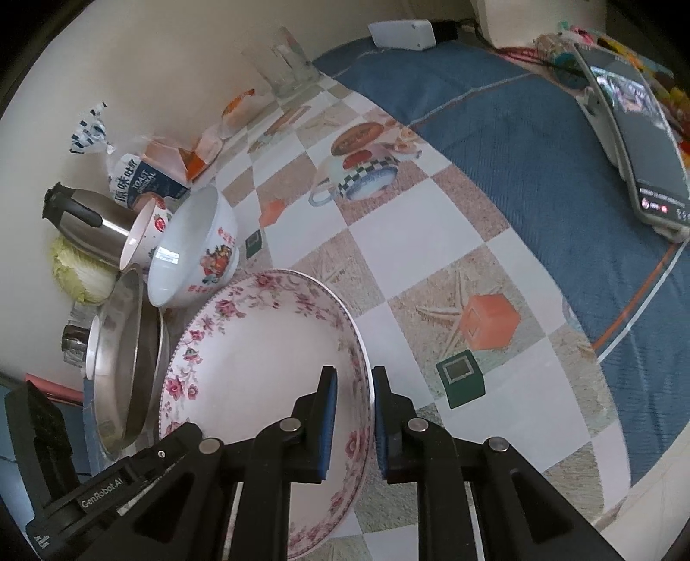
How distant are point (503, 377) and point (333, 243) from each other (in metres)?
0.133

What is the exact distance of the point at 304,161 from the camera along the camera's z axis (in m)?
0.227

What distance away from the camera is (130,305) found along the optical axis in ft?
0.877

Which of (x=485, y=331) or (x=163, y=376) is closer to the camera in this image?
(x=485, y=331)

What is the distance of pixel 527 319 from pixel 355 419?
98mm

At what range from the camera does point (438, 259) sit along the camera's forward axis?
14.1cm

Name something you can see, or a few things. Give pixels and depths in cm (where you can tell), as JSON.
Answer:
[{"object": "floral-rimmed plate", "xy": [259, 345], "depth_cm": 16.6}, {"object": "steel kettle", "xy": [86, 220]}, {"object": "blue fabric", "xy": [518, 130], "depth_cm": 13.8}, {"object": "white fruit-print bowl", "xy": [199, 250]}, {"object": "smaller red-print bowl", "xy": [145, 235], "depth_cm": 24.4}, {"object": "patterned tablecloth", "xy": [431, 242], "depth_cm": 14.6}]

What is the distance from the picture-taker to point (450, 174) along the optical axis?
0.501 feet

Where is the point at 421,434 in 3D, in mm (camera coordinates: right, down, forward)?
(22, 40, 72)

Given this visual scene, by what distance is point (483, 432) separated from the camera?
105mm

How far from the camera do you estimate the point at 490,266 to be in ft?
0.416

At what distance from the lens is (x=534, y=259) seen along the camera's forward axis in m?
0.116

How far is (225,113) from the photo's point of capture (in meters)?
0.335

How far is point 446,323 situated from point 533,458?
0.282 ft

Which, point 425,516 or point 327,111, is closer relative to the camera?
point 425,516

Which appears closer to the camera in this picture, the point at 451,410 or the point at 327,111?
the point at 451,410

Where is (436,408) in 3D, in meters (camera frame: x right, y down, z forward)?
(0.043, 0.052, 0.119)

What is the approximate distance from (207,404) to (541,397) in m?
0.216
